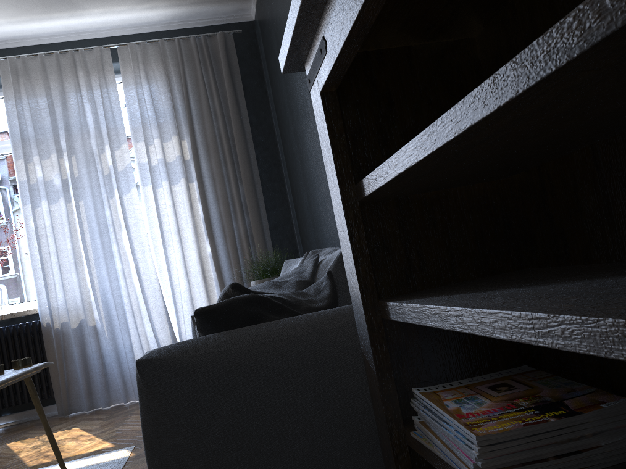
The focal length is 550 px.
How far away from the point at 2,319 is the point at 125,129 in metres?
1.74

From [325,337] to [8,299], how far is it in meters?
3.97

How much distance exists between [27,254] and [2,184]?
2.03 ft

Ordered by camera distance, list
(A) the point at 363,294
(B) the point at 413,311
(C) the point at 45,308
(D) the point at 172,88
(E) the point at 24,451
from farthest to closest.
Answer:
1. (D) the point at 172,88
2. (C) the point at 45,308
3. (E) the point at 24,451
4. (A) the point at 363,294
5. (B) the point at 413,311

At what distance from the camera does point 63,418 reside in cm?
401

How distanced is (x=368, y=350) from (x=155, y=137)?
373cm

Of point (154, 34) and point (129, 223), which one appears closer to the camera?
point (129, 223)

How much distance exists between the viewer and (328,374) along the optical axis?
1158 millimetres

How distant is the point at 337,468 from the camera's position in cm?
116

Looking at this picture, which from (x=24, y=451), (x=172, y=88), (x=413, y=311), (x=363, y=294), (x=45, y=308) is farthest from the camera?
(x=172, y=88)

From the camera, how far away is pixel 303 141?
142 inches

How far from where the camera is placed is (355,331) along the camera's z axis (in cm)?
121

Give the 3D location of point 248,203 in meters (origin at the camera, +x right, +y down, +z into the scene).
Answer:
(-0.52, -0.25, 4.41)

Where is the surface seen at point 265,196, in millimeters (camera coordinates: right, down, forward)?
(-406, -322, 4655)

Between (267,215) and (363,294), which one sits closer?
(363,294)

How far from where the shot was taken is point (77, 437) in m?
3.26

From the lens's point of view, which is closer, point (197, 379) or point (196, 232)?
point (197, 379)

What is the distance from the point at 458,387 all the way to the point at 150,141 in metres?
3.85

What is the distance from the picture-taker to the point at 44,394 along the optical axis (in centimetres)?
408

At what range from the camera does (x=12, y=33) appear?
4347 mm

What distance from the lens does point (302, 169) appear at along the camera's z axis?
380 cm

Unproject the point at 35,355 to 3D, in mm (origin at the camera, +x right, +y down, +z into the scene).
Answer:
(-2106, 916, 4140)

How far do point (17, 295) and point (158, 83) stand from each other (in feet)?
6.81
